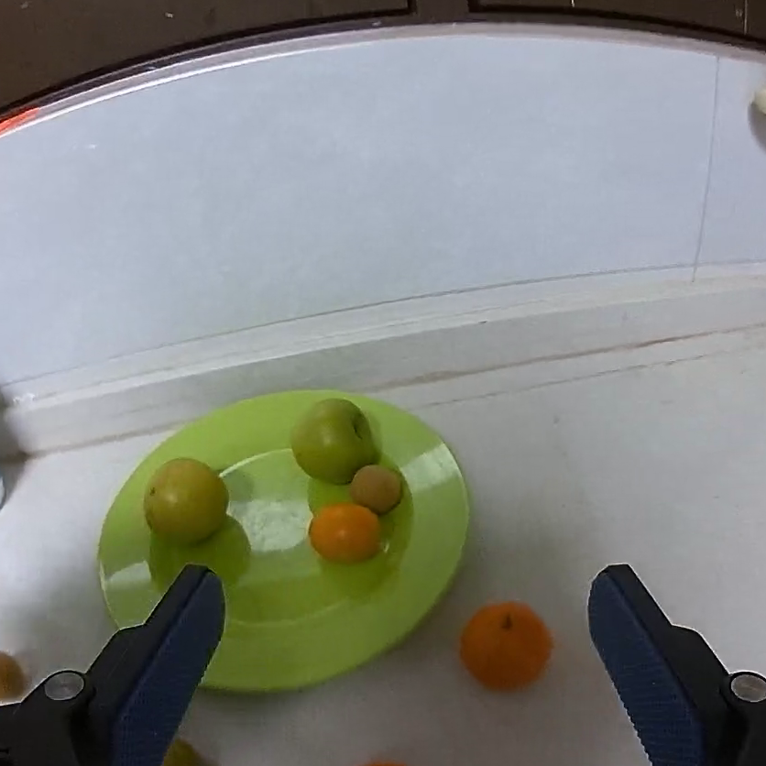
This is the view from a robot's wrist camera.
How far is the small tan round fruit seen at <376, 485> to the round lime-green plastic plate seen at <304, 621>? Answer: Just about 8.7 cm.
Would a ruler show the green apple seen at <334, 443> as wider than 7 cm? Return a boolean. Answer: False
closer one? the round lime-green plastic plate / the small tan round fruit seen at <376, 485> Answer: Closer: the round lime-green plastic plate
